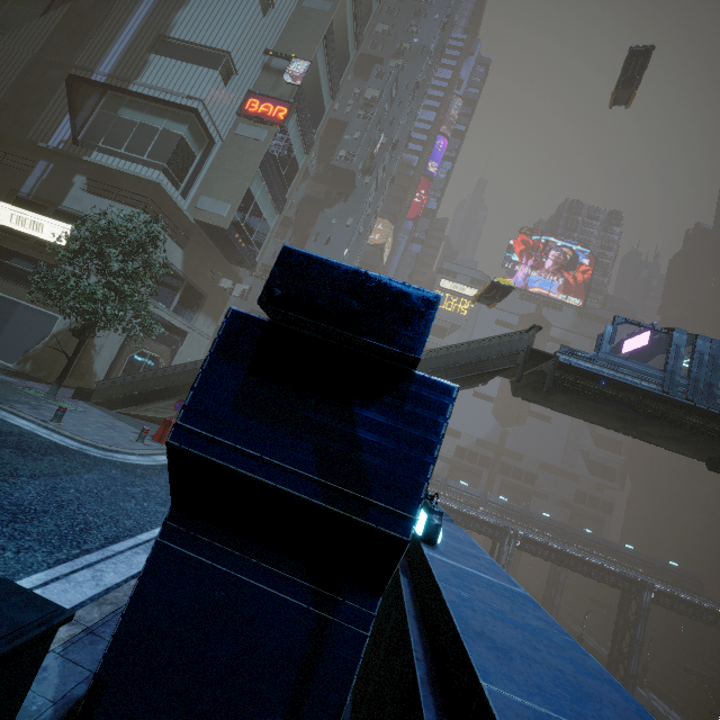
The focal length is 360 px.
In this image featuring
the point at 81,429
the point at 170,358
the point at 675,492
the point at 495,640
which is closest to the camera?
the point at 495,640

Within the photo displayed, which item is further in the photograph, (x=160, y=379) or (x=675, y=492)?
(x=675, y=492)

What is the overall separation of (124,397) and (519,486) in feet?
256

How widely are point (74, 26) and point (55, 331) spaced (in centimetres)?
2079

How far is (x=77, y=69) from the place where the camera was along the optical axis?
22375 millimetres

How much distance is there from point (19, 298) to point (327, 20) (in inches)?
1085

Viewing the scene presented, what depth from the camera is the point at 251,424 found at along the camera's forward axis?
243 centimetres

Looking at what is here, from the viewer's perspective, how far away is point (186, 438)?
7.97 feet

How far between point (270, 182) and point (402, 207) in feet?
186

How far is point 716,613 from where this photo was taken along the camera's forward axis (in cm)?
3469

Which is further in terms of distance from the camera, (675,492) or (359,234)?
(675,492)

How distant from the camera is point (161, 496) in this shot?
28.0 ft

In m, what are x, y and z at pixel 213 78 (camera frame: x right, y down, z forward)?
(-8.84, -16.97, 21.67)

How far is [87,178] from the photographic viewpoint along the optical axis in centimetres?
2064

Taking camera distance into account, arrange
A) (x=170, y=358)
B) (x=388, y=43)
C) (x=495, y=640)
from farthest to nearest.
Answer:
(x=388, y=43)
(x=170, y=358)
(x=495, y=640)

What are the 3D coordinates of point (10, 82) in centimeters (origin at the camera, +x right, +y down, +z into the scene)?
(-2173, -1725, 2239)

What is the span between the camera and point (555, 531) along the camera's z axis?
5025 centimetres

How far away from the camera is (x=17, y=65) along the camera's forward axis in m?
22.7

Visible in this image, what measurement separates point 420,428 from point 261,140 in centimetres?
2736

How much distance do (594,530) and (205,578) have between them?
91.9 meters

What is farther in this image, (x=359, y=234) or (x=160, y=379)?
(x=359, y=234)

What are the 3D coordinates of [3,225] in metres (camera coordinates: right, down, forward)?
(-18.99, -7.17, 19.20)

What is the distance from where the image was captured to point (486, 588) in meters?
3.49
